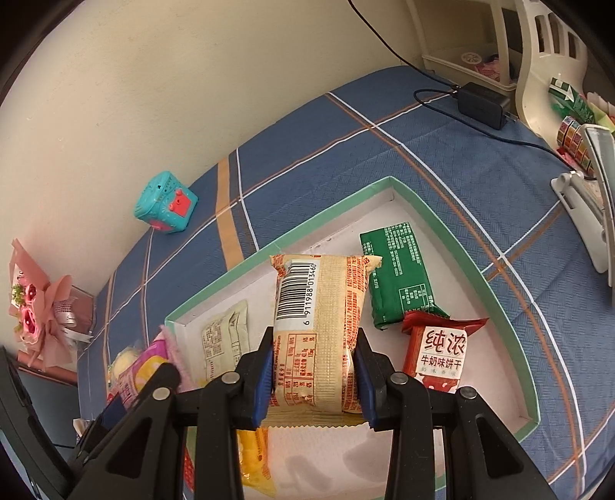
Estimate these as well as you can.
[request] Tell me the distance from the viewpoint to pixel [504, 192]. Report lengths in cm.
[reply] 16.1 cm.
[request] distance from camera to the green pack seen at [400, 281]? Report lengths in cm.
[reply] 15.1 cm from the camera.
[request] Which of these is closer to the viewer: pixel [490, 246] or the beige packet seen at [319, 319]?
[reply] That's the beige packet seen at [319, 319].
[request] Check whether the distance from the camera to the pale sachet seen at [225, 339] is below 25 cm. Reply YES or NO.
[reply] YES
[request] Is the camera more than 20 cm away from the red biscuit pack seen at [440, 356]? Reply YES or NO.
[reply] NO
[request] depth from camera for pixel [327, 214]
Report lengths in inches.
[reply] 7.9 in.
